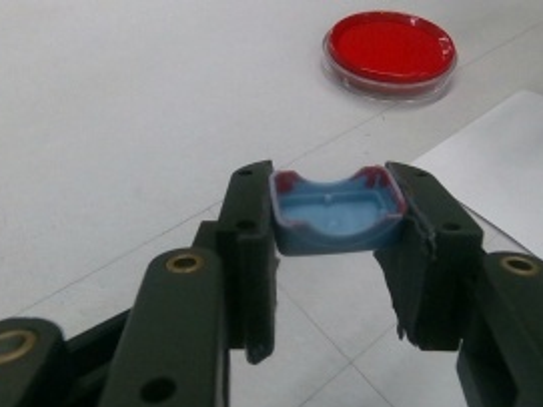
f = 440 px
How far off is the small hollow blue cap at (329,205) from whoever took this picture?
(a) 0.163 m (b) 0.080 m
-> b
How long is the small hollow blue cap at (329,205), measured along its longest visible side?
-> 0.023 m
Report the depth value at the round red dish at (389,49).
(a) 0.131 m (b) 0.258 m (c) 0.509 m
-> b
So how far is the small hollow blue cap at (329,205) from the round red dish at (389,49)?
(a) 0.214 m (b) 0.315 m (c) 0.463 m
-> a
